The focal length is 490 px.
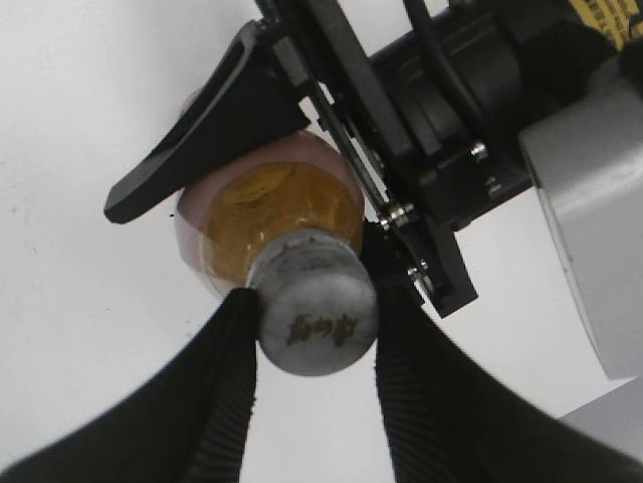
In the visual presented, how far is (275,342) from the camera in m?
0.110

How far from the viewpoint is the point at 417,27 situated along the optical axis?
0.429 ft

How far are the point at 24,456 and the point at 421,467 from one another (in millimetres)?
378

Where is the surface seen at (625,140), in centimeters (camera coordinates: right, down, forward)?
(5.1, -1.4, 8.4)

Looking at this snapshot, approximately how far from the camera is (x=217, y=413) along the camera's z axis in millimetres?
76

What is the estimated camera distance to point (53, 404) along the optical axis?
34.3cm

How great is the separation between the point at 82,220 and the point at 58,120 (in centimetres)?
6.1

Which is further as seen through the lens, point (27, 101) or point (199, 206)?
point (27, 101)

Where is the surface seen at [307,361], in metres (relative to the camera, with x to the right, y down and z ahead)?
(-0.004, 0.032, 0.113)

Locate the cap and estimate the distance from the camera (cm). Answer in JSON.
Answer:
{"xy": [313, 312], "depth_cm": 10.8}

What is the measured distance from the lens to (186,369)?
0.270ft

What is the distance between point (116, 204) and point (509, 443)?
12.4cm

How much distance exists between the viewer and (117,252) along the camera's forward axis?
317mm

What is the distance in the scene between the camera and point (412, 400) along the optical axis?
0.085m

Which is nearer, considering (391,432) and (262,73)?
(391,432)

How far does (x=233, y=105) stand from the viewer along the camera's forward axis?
12.9 cm

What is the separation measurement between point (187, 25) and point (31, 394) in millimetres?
263
